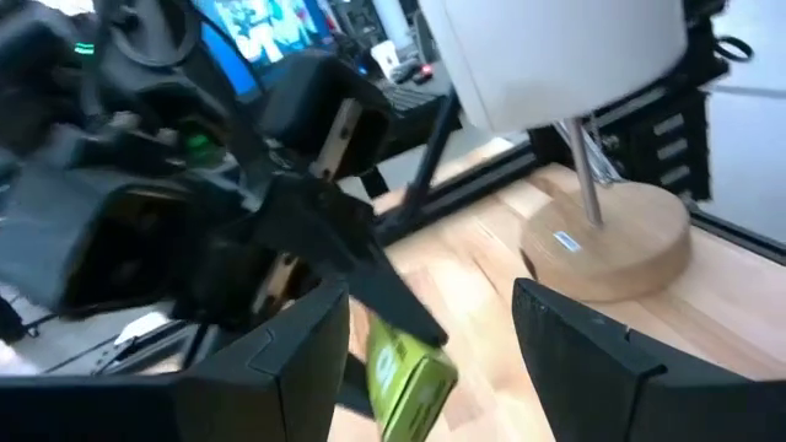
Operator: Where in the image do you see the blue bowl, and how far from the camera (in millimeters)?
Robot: This photo doesn't show any blue bowl.
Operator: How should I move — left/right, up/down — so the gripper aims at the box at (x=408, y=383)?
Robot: Left by 7 mm, then down by 28 mm.
